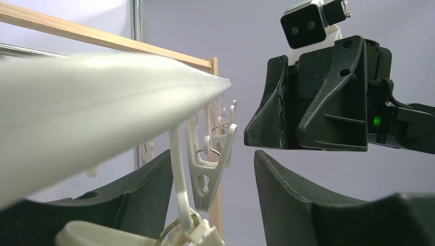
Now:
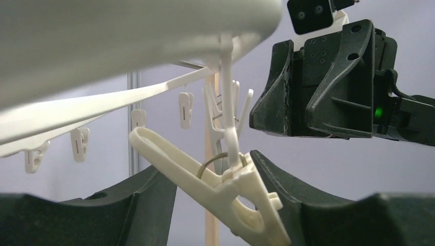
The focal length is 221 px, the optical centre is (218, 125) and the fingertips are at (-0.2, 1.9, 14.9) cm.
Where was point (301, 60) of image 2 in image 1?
[296, 74]
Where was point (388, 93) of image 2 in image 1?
[385, 102]
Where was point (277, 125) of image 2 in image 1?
[273, 140]
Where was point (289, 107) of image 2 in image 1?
[285, 121]
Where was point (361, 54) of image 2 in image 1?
[352, 69]
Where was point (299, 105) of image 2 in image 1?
[296, 118]
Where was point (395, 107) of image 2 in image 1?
[392, 117]
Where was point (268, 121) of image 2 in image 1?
[262, 137]
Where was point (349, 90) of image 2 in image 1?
[342, 104]
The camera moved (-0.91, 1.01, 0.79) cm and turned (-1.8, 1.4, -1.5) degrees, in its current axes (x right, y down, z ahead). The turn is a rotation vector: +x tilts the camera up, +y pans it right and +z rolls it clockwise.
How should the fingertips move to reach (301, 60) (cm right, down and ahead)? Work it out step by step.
Same point in image 1: (296, 74)
Lens distortion: small
Without the rotation = (296, 74) rotated by (1.8, -1.4, 1.5) degrees = (292, 69)
Shift in x = 292 - 301 = -9 px, too small to triangulate
Depth ≈ 23.2 cm
Right of the camera = (x - centre x) * depth / focal length = (301 - 218) * 23.2 / 221 = 8.7 cm
Down from the camera = (y - centre y) * depth / focal length = (60 - 125) * 23.2 / 221 = -6.8 cm
From the fingertips = (right, down, depth) - fingertips = (8.7, -6.8, 23.2) - (-0.2, 1.9, 14.9) = (8.9, -8.7, 8.3) cm
Between the fingers? no
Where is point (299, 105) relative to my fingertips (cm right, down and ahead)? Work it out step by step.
Same point in image 1: (296, 118)
Lens distortion: small
Without the rotation = (296, 118) rotated by (1.8, -1.4, 1.5) degrees = (290, 113)
Shift in x = 290 - 299 = -9 px, too small to triangulate
Depth ≈ 22.3 cm
Right of the camera = (x - centre x) * depth / focal length = (299 - 218) * 22.3 / 221 = 8.2 cm
Down from the camera = (y - centre y) * depth / focal length = (105 - 125) * 22.3 / 221 = -2.0 cm
From the fingertips = (right, down, depth) - fingertips = (8.2, -2.0, 22.3) - (-0.2, 1.9, 14.9) = (8.4, -3.9, 7.4) cm
Between the fingers? no
